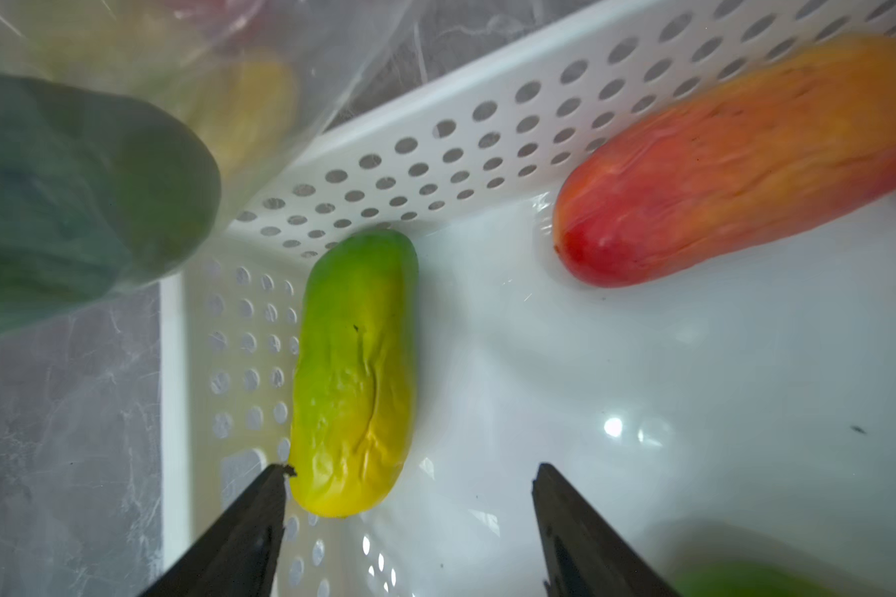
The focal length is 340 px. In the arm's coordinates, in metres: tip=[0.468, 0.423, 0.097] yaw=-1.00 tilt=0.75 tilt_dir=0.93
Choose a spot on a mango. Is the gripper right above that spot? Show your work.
Mango: at (764, 156)
Where the gripper would land: (460, 438)
Offset right in the picture ≈ 0.109 m
Offset up in the picture ≈ 0.092 m
Picture right, in the arm's axes = (cos(yaw), sin(yaw)) = (cos(-1.00), sin(-1.00)) = (0.540, -0.841)
Picture up, in the arm's axes = (-sin(yaw), cos(yaw)) = (0.841, 0.540)
Move = offset right · picture right + offset up · picture up = 0.109 · (0.540, -0.841) + 0.092 · (0.841, 0.540) = (0.136, -0.042) m
Target = tip + move = (0.468, 0.423) + (0.136, -0.042) = (0.604, 0.381) m
Distance to move = √(0.136² + (-0.042)²) = 0.142 m
Lined up (within 0.02 m)? 0.142 ≥ 0.02, so no
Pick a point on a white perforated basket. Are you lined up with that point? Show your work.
White perforated basket: at (704, 390)
Where the gripper would land: (460, 438)
Offset right in the picture ≈ 0.103 m
Offset up in the picture ≈ 0.023 m
Picture right, in the arm's axes = (cos(yaw), sin(yaw)) = (cos(-1.00), sin(-1.00)) = (0.540, -0.841)
Picture up, in the arm's axes = (-sin(yaw), cos(yaw)) = (0.841, 0.540)
Move = offset right · picture right + offset up · picture up = 0.103 · (0.540, -0.841) + 0.023 · (0.841, 0.540) = (0.075, -0.074) m
Target = tip + move = (0.468, 0.423) + (0.075, -0.074) = (0.543, 0.349) m
Distance to move = √(0.075² + (-0.074)²) = 0.105 m
Lined up (within 0.02 m)? 0.105 ≥ 0.02, so no
